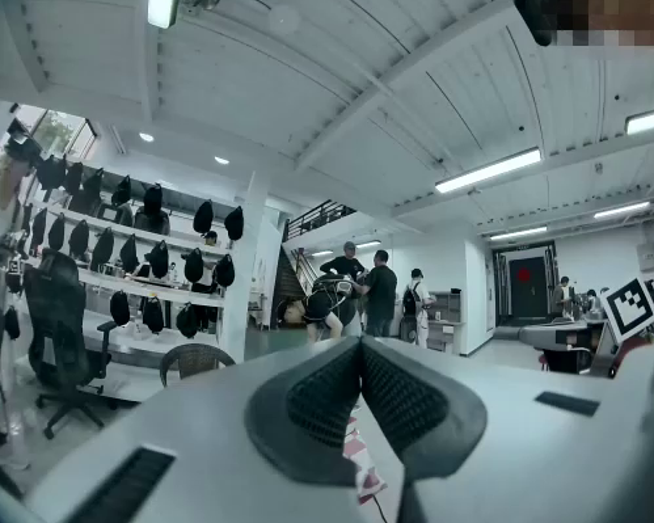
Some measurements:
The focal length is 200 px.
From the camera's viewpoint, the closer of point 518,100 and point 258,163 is point 518,100.
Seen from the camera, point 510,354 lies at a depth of 2.70 m.
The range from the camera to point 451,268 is 3.51 m.
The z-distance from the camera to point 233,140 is 2.08 m.
